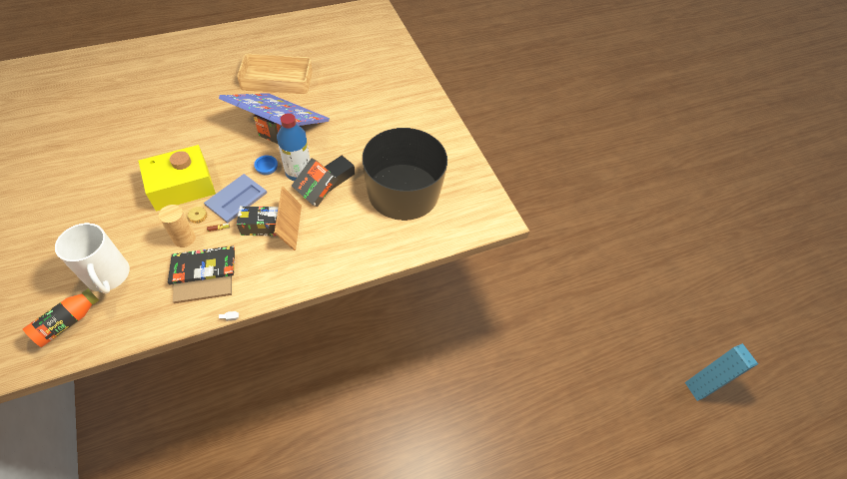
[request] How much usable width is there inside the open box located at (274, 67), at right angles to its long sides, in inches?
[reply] 3.6
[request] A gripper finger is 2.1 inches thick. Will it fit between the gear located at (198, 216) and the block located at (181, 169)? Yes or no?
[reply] no
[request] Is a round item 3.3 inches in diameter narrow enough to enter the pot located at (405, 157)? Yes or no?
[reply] yes
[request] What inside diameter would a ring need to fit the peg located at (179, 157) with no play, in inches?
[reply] 1.5
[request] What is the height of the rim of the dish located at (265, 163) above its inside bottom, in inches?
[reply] 0.5
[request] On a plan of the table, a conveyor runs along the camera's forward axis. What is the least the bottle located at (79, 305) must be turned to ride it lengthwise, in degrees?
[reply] 35
